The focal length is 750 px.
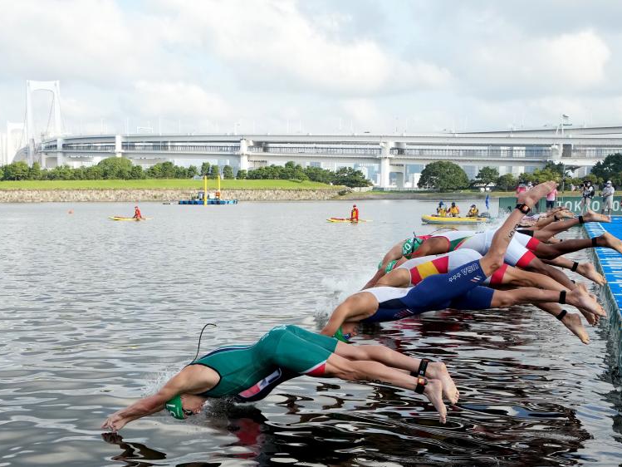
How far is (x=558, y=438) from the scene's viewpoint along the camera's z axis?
712 cm

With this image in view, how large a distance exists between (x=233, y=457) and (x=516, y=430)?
2.74 metres

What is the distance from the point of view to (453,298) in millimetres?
9777

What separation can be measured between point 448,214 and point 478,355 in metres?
44.6

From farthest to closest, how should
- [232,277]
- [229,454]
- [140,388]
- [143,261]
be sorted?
[143,261] > [232,277] > [140,388] > [229,454]

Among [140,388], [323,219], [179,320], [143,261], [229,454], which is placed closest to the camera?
[229,454]

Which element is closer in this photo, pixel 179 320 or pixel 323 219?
pixel 179 320

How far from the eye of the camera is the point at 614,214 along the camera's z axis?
145ft

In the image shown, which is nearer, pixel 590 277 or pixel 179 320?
pixel 590 277

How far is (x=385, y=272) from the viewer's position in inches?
480

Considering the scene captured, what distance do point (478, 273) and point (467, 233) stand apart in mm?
4571

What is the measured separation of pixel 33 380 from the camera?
928 cm

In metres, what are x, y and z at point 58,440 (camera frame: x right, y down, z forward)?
(-2.42, 1.99, 7.10)

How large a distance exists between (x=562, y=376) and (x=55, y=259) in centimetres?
2124

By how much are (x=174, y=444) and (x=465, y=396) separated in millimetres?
3363

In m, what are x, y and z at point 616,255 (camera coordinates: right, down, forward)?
(8.32, 0.60, 20.64)

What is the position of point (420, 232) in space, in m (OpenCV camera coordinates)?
(6.92, -0.08, 47.50)

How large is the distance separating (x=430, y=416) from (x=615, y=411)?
6.48 feet

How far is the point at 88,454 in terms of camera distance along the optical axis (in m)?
6.76

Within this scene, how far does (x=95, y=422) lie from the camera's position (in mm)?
7657

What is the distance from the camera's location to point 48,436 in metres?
7.20

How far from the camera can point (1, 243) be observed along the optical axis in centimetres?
3513

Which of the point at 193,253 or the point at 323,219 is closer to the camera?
the point at 193,253
